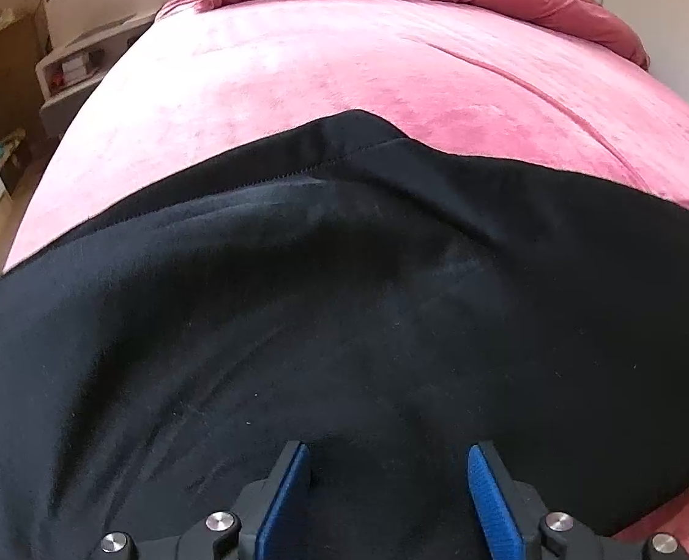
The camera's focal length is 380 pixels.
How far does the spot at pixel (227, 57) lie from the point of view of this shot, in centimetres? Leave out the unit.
40.2
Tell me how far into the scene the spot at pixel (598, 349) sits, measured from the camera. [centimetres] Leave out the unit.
14.3
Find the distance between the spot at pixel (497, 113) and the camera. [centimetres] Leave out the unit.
30.3
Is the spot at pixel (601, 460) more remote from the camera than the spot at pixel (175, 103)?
No.
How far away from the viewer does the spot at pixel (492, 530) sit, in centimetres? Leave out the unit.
7.6
